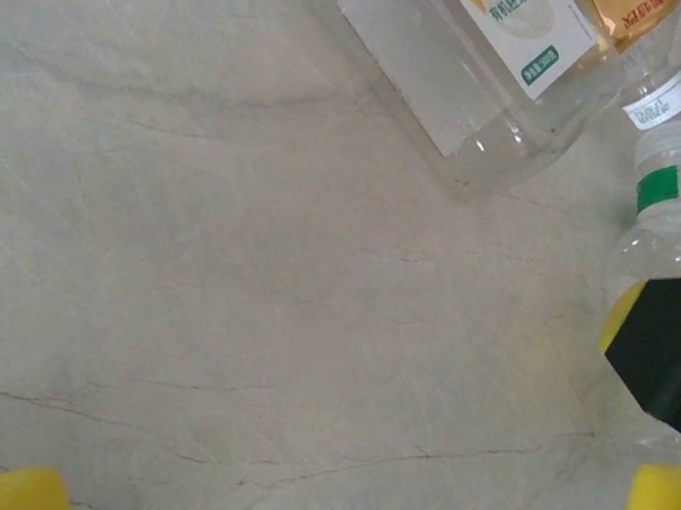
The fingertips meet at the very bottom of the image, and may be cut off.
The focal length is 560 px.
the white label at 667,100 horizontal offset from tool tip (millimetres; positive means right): 162
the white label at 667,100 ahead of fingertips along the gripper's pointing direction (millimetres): 220
